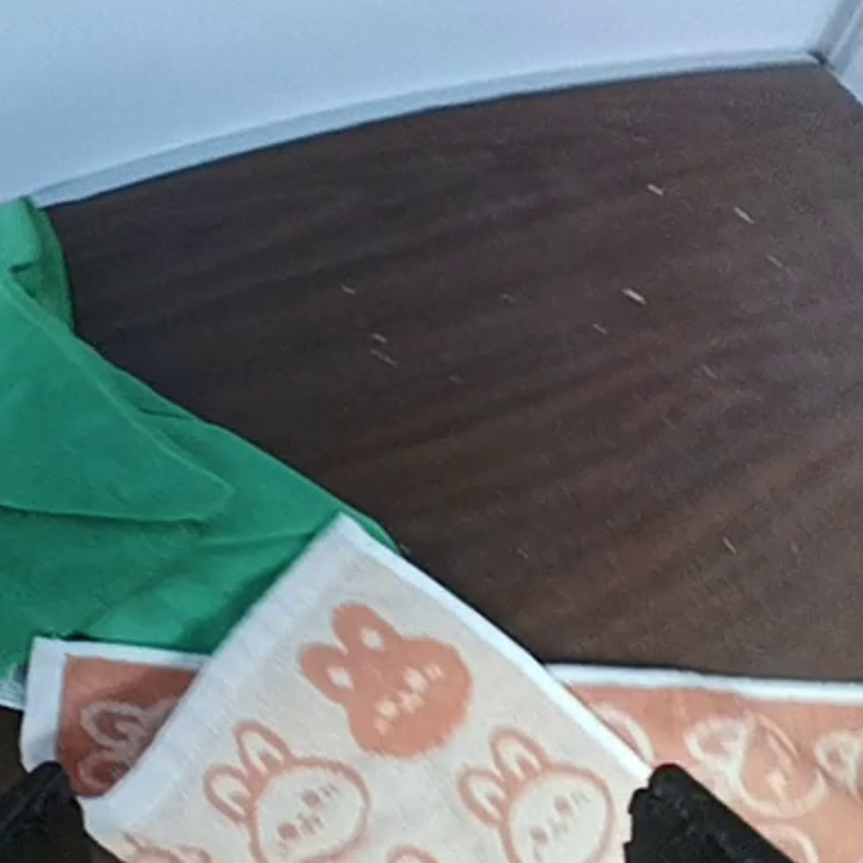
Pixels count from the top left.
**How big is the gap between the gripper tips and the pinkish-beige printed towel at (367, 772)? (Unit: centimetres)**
17.3 cm

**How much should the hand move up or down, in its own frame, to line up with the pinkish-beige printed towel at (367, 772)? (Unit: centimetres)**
down by 13.0 cm

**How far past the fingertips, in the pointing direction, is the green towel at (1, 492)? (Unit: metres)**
0.166 m

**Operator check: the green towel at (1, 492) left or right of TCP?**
left

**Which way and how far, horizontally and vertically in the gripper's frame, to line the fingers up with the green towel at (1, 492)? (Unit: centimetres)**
left by 13.5 cm / down by 4.6 cm

